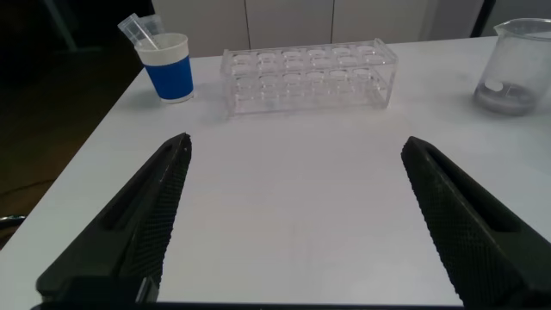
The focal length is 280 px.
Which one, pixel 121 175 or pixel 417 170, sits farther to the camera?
pixel 121 175

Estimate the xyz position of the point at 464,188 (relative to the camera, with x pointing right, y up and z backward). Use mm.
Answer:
(61, -11, -87)

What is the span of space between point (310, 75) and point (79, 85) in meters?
2.578

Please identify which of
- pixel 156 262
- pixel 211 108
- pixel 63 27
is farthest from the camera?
pixel 63 27

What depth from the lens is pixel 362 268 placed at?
229mm

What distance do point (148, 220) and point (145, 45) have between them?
1.373 ft

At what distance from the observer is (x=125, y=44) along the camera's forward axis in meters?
2.943

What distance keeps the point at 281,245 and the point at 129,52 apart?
307.7 centimetres

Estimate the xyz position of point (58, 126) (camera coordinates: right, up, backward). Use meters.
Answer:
(-1.442, 0.189, -1.870)

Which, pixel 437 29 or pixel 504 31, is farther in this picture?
pixel 437 29

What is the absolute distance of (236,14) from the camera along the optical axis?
125.4cm

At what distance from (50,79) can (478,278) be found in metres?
3.176

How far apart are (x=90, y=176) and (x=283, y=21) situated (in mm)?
1191

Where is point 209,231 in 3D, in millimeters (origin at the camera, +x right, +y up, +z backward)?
(-59, -74, -267)

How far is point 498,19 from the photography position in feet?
4.842

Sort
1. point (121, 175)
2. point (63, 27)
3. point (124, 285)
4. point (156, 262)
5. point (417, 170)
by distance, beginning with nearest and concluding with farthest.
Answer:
point (124, 285) → point (156, 262) → point (417, 170) → point (121, 175) → point (63, 27)

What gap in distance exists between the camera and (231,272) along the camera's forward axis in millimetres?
234

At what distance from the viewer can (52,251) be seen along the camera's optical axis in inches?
10.30

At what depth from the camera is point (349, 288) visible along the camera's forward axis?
217 millimetres

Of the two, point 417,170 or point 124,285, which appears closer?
point 124,285

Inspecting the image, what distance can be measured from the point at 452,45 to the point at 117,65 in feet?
9.024

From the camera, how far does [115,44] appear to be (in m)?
2.963

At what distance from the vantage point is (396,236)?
249mm
